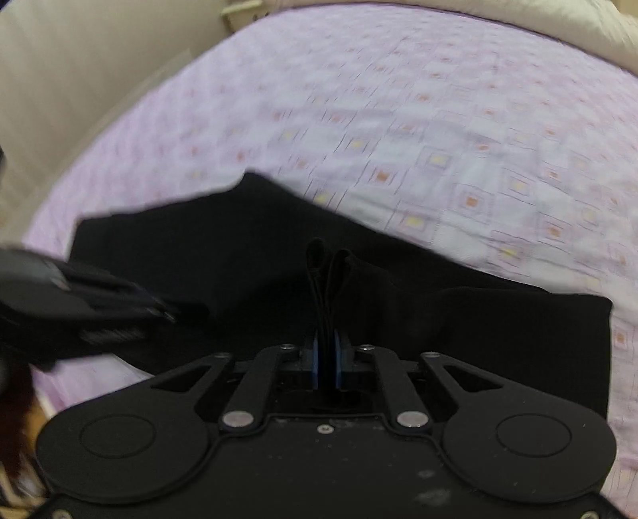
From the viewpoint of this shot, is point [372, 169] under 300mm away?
yep
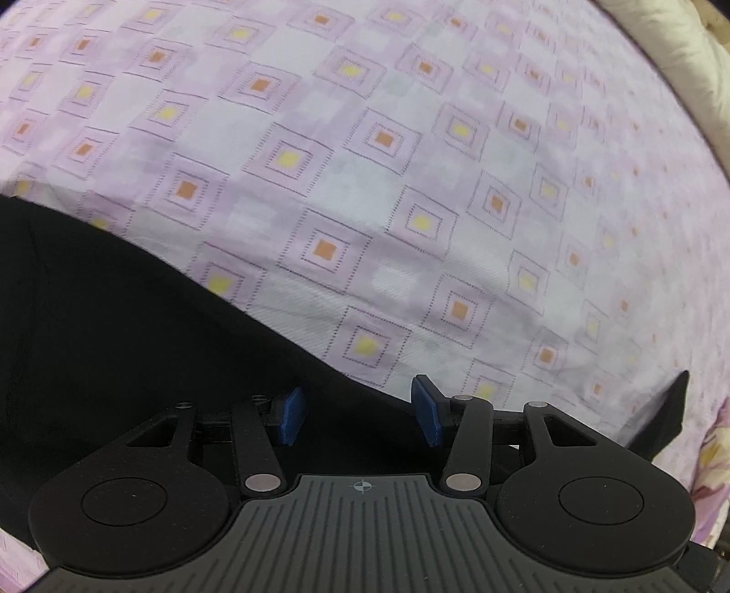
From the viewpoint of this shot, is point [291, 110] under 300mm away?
yep
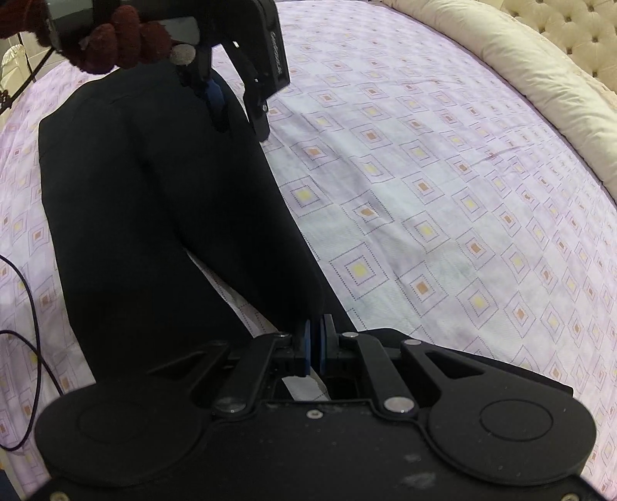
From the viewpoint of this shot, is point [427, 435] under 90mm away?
yep
